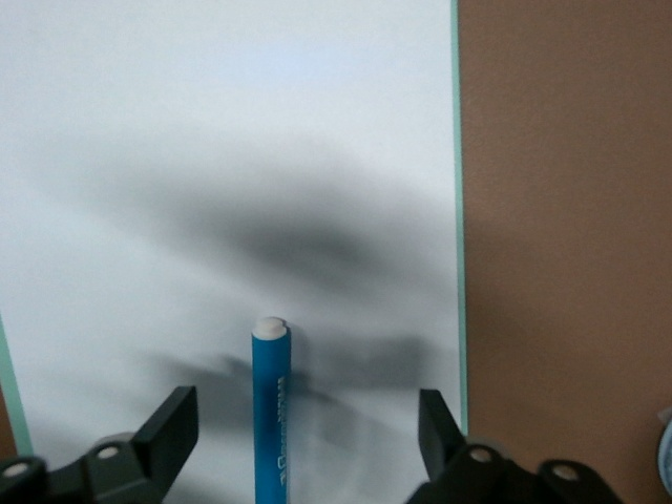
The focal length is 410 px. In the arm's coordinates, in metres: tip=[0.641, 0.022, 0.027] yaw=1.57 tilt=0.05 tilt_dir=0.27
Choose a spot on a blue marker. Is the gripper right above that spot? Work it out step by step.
Blue marker: at (271, 336)
Going straight down, the gripper lands at: (314, 369)
Error right in the image ≈ -0.018 m
Error up in the image ≈ 0.021 m
Image right, in the arm's axes = (cos(yaw), sin(yaw)) = (cos(1.57), sin(1.57)) = (0.001, 1.000)
Image up, in the arm's axes = (-sin(yaw), cos(yaw)) = (-1.000, 0.001)
Move = error right · image right + error up · image up = -0.018 · (0.001, 1.000) + 0.021 · (-1.000, 0.001) = (-0.021, -0.018) m
Goal = tip + move = (0.641, 0.022) + (-0.021, -0.018) = (0.620, 0.004) m
Length of the move = √((-0.021)² + (-0.018)²) = 0.028 m
Lined up (within 0.02 m)? 0.028 ≥ 0.02, so no
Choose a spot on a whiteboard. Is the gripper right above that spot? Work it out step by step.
Whiteboard: at (221, 165)
Going straight down, the gripper lands at: (314, 369)
Error right in the image ≈ -0.038 m
Error up in the image ≈ 0.095 m
Image right, in the arm's axes = (cos(yaw), sin(yaw)) = (cos(1.57), sin(1.57)) = (0.001, 1.000)
Image up, in the arm's axes = (-sin(yaw), cos(yaw)) = (-1.000, 0.001)
Move = error right · image right + error up · image up = -0.038 · (0.001, 1.000) + 0.095 · (-1.000, 0.001) = (-0.095, -0.038) m
Goal = tip + move = (0.641, 0.022) + (-0.095, -0.038) = (0.546, -0.016) m
Length of the move = √((-0.095)² + (-0.038)²) = 0.102 m
Lined up (within 0.02 m)? 0.102 ≥ 0.02, so no
